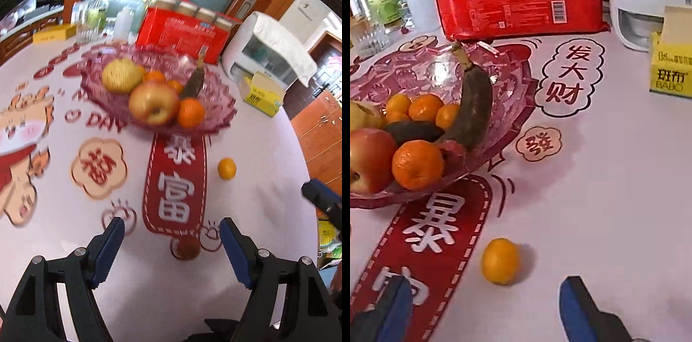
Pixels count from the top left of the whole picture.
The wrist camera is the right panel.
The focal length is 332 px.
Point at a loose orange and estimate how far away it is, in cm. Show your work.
Position in the image: (500, 261)
Endpoints: (500, 238), (500, 284)
Span in the image = 284 - 238 = 46 px
Physical span: about 3.6 cm
Depth = focal length * physical span / span in the image = 332 * 3.6 / 46 = 26.0 cm
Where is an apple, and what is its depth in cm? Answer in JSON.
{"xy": [360, 159], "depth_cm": 27.0}
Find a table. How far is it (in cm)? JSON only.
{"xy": [673, 202], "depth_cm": 27.7}
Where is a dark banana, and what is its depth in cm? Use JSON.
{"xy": [473, 105], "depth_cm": 33.6}
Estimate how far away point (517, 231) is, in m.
0.295
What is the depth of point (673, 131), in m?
0.332
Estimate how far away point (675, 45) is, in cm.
34.6
